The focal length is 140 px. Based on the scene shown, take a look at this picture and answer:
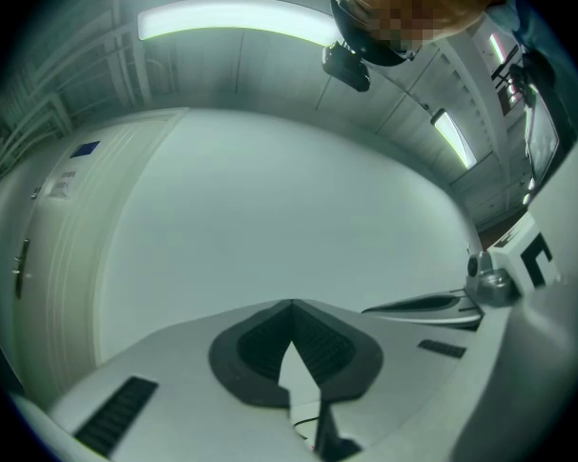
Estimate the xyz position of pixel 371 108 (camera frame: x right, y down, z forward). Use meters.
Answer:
(0.733, -1.099, 0.941)

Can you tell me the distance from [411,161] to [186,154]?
5.799ft

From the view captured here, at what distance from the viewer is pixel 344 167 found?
670mm

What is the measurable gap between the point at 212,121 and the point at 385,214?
0.971 meters

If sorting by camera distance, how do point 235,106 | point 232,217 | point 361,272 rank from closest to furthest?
1. point 232,217
2. point 361,272
3. point 235,106

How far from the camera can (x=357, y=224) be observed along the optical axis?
0.550 metres

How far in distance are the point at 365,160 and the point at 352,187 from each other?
314 mm

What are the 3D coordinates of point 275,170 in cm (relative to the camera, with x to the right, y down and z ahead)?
(-5.4, -23.3, 53.1)

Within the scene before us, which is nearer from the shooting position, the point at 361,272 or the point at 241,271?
the point at 241,271

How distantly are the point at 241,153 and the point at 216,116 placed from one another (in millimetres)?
335

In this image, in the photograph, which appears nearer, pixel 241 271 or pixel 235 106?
pixel 241 271

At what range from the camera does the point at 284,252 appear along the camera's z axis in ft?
1.393

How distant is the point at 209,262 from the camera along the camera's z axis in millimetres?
355

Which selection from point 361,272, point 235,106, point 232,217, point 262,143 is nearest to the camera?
point 232,217

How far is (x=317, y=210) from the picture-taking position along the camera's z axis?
1.697 feet

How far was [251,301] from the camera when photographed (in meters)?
0.350

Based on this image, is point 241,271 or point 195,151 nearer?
point 241,271

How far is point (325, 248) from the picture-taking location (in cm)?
47.0

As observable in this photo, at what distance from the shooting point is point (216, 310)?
0.317 meters

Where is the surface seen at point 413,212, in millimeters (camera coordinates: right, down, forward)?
(782, -114, 735)

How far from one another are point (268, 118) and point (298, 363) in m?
1.052

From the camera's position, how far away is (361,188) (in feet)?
2.120
